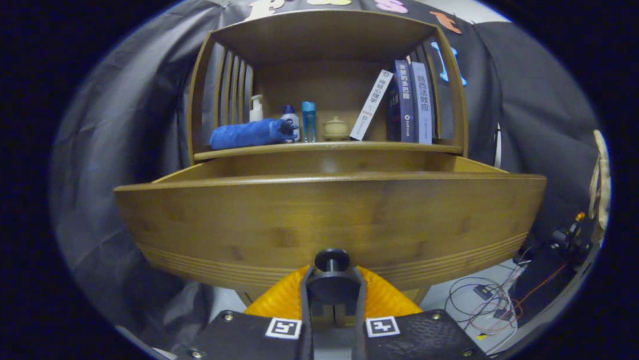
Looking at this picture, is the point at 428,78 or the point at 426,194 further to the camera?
the point at 428,78

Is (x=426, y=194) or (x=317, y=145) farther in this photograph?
(x=317, y=145)

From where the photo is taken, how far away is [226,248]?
146mm

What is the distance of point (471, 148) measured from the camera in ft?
2.261

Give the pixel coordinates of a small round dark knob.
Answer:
(332, 261)

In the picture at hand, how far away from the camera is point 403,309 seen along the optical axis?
70 millimetres

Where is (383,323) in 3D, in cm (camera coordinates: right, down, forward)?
(2.6, 7.0, 5.6)

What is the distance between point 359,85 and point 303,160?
1.402 ft

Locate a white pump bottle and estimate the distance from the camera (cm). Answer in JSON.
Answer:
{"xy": [256, 107], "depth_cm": 53.5}

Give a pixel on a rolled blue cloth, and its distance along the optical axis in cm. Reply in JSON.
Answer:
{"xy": [248, 134], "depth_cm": 36.0}

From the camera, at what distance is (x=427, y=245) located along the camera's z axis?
0.139 metres

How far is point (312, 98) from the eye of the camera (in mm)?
609

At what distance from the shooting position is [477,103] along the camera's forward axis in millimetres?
623

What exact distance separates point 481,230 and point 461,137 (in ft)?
0.809

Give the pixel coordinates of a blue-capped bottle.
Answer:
(290, 119)

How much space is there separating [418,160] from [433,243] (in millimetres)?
290

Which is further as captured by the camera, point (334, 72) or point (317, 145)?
point (334, 72)

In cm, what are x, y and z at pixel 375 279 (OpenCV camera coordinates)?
(3.9, 8.0, 11.5)

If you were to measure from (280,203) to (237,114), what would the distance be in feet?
1.653

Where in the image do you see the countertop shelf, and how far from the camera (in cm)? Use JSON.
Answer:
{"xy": [389, 148], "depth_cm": 31.3}

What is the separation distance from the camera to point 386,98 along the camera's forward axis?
1.762 ft

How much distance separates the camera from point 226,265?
0.149 m

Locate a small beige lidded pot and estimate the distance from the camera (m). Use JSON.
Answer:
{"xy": [336, 129], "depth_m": 0.532}
